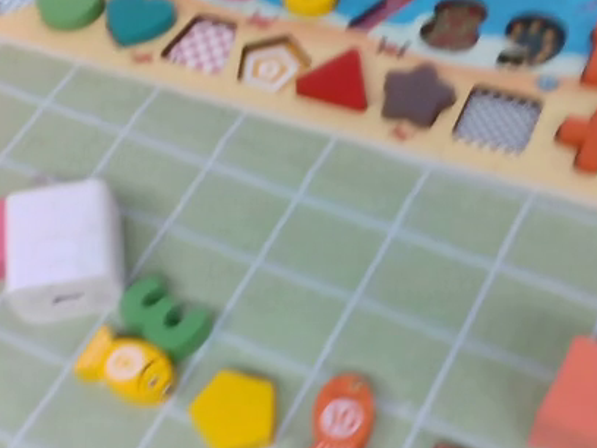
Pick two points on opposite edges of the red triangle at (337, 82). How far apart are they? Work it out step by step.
Actual span ≈ 3.2 cm
Edge pixels: (296, 90), (362, 78)
Apparent span = √((362 − 296)² + (90 − 78)²) = 67 px
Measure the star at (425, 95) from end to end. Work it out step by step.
Actual span ≈ 3.3 cm
Edge pixels: (385, 86), (453, 102)
Apparent span = √((453 − 385)² + (102 − 86)²) = 70 px
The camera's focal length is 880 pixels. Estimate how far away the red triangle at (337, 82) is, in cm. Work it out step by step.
Distance = focal length × actual span ÷ apparent span = 880 × 3.2 ÷ 67 = 42.0 cm
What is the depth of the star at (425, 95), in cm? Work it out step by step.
Distance = focal length × actual span ÷ apparent span = 880 × 3.3 ÷ 70 = 41.5 cm
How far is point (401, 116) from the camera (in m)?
0.414
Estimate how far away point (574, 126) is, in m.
0.399
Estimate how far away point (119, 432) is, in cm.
35.8
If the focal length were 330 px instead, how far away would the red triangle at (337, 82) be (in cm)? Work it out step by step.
Distance = focal length × actual span ÷ apparent span = 330 × 3.2 ÷ 67 = 15.8 cm
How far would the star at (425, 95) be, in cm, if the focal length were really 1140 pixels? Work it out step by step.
Distance = focal length × actual span ÷ apparent span = 1140 × 3.3 ÷ 70 = 53.7 cm
